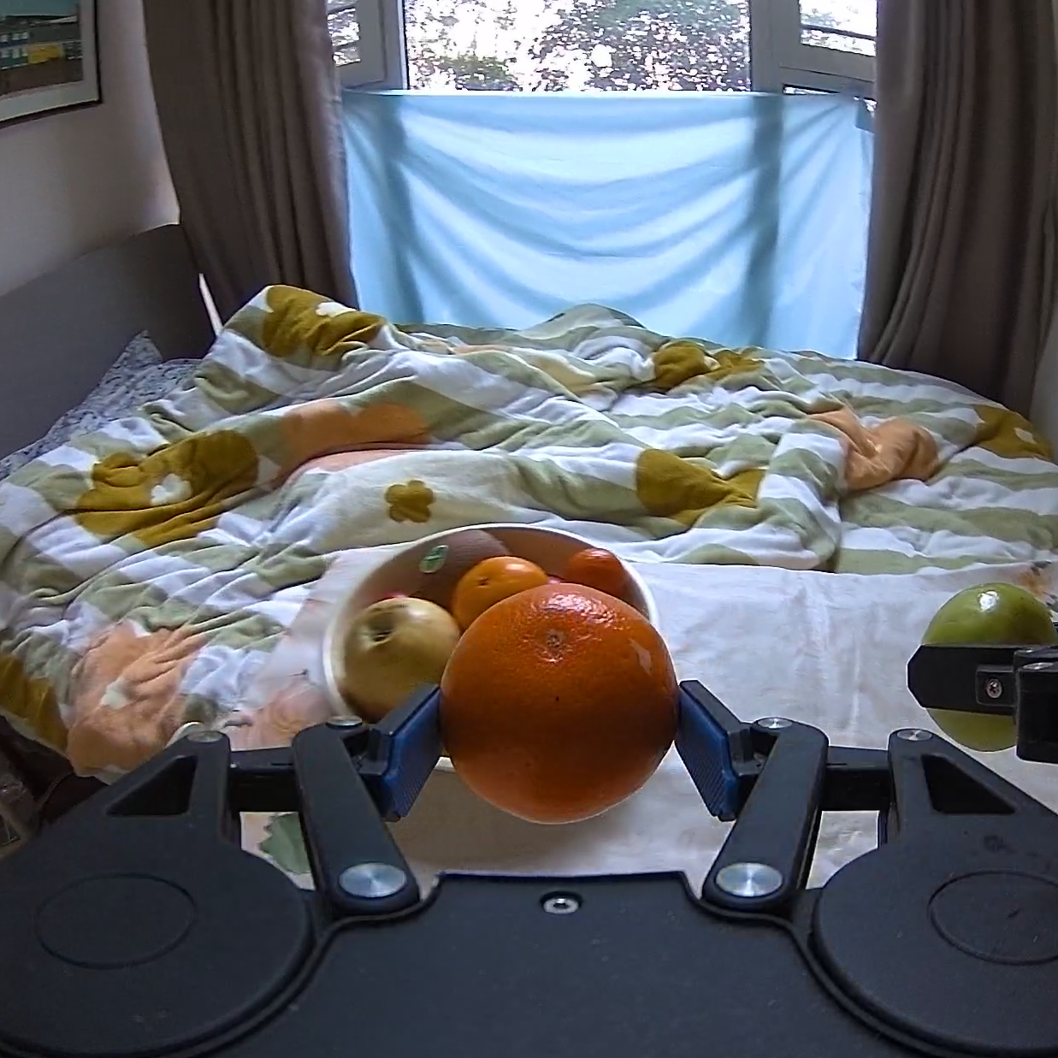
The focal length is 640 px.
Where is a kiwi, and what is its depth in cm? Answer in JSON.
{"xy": [443, 561], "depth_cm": 38.3}
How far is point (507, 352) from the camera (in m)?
1.023
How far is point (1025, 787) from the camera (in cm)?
27.0
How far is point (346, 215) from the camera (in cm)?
128.4
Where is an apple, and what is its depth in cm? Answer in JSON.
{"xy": [396, 647], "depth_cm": 30.2}
